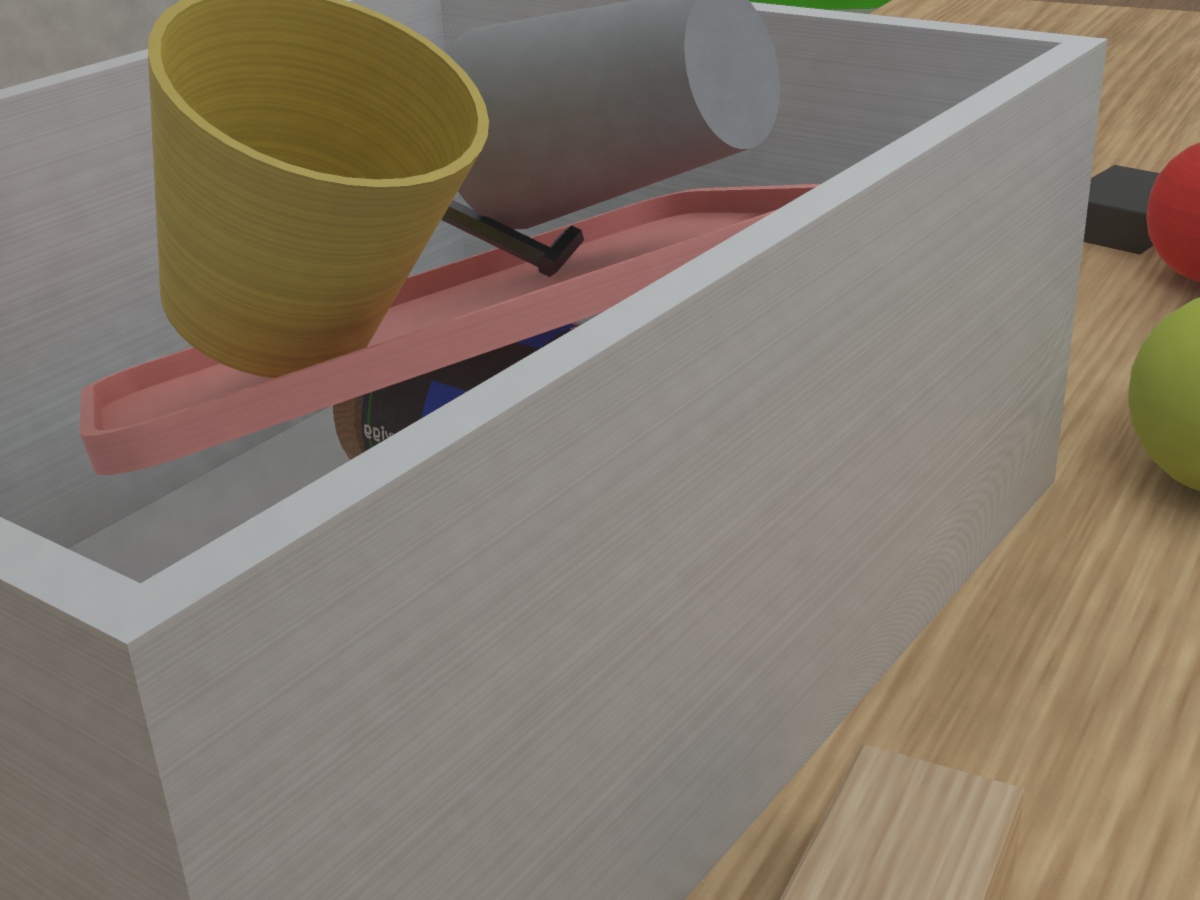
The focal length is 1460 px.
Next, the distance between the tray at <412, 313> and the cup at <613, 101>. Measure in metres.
Straight line: 0.108 m.
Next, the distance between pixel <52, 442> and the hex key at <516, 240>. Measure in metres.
Straight line: 0.191 m.
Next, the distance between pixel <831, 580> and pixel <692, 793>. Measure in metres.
Straight line: 0.076 m.
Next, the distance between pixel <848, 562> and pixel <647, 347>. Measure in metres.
Straight line: 0.143 m.
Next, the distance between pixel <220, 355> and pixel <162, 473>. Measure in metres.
Straight line: 0.189 m.
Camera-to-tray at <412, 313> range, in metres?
0.500 m from the camera.
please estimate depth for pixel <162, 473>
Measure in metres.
0.581 m.
